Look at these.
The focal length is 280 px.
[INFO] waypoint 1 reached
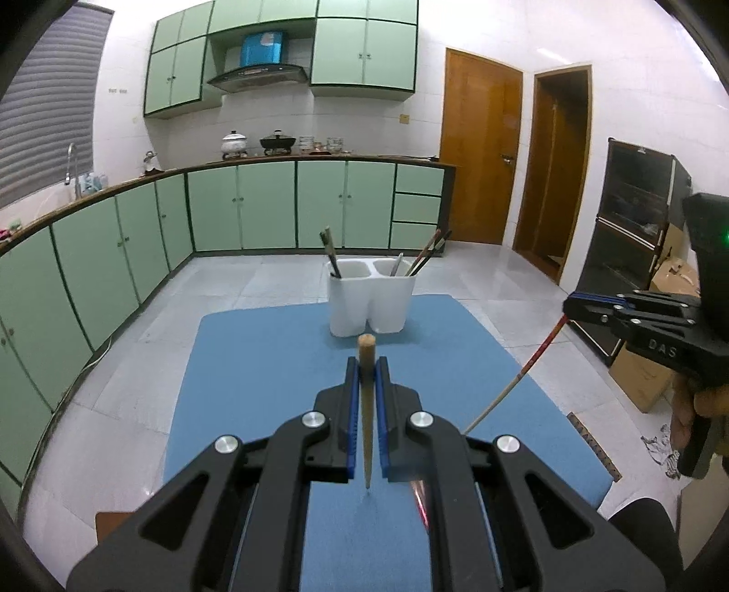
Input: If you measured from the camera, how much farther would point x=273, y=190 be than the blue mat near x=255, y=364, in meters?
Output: I'd say 1.5 m.
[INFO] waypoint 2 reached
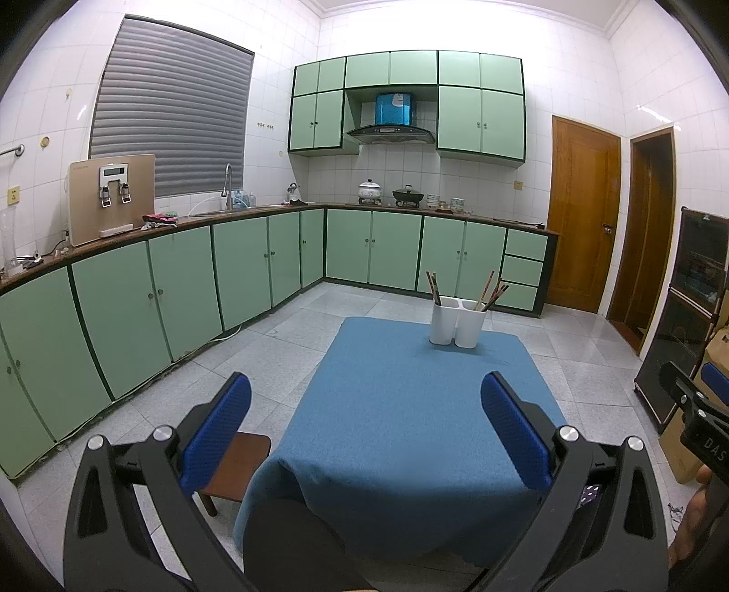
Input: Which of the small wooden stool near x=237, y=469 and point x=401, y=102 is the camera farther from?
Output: Point x=401, y=102 is the more distant one.
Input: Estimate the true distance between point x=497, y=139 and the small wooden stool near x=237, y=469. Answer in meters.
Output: roughly 2.7 m
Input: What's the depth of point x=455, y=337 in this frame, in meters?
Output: Somewhere near 0.8 m.
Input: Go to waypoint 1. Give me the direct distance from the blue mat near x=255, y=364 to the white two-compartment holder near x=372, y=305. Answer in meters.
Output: Around 0.2 m.
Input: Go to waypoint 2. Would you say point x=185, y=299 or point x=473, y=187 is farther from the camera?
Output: Point x=473, y=187 lies farther out.
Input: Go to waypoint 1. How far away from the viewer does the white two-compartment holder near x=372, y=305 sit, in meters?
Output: It's about 0.5 m away.
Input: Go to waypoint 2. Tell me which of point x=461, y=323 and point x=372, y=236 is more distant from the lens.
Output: Point x=372, y=236, by depth.
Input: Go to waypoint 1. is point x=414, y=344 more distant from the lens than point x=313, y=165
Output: No
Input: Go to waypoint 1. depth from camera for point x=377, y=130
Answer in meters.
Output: It's roughly 2.2 m from the lens.
